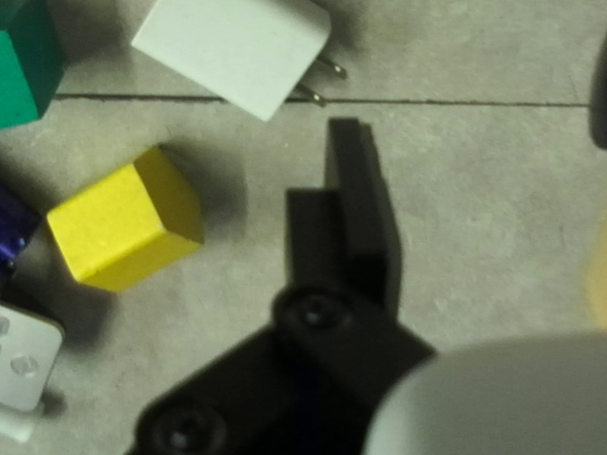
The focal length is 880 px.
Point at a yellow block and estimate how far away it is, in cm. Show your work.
Position in the image: (130, 223)
Endpoints: (66, 263), (191, 188)
Apparent size = sqrt((191 - 66)^2 + (263 - 188)^2) = 146 px
Actual size: about 5.2 cm
Depth = focal length * actual size / apparent size = 880 * 5.2 / 146 = 31.3 cm
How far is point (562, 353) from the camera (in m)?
0.08
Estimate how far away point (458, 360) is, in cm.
8.0
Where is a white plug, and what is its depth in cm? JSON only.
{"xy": [233, 29], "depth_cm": 27.6}
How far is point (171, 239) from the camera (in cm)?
30.1
